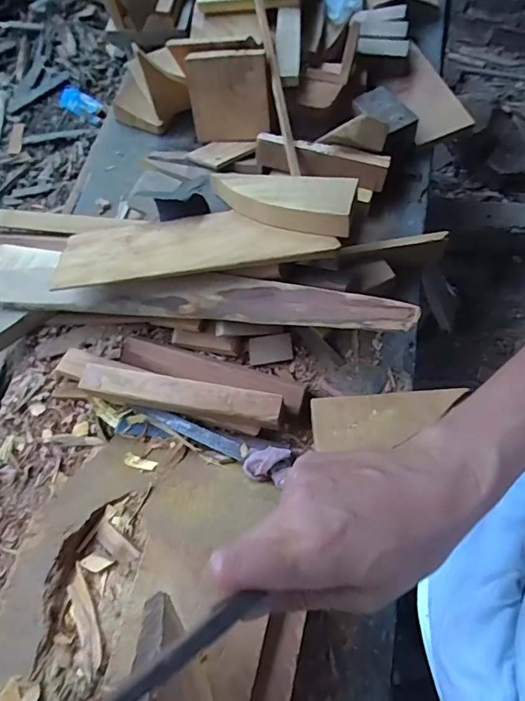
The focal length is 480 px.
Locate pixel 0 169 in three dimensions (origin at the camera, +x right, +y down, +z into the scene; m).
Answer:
(-0.915, -0.633, 1.667)

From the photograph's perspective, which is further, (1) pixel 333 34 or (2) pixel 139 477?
(1) pixel 333 34

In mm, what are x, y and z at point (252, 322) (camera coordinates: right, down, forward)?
(-15, -41, 686)

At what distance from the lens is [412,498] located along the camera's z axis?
0.743 ft

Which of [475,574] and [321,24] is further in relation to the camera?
[321,24]

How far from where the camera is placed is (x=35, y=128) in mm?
1697

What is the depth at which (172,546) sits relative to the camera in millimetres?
482

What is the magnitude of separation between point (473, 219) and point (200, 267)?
103.5 centimetres

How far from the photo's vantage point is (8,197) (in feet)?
5.290

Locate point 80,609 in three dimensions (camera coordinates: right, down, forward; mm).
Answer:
(-194, 276, 510)

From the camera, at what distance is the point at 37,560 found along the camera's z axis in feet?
1.703

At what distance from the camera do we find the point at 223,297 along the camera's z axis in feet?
2.275

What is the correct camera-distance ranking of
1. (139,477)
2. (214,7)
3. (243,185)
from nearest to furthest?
(139,477)
(243,185)
(214,7)

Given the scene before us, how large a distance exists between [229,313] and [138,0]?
66.3 cm

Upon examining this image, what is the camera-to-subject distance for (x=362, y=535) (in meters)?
0.209

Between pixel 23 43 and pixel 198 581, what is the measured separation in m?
2.081

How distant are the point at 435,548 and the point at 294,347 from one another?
540mm

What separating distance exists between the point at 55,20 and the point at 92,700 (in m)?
2.129

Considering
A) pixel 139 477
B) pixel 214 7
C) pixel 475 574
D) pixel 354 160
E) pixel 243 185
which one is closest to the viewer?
pixel 475 574

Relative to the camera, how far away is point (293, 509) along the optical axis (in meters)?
0.221

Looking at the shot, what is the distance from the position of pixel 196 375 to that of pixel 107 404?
147 mm

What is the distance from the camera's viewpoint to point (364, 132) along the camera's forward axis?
77.9 centimetres

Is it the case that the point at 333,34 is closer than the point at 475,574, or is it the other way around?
the point at 475,574
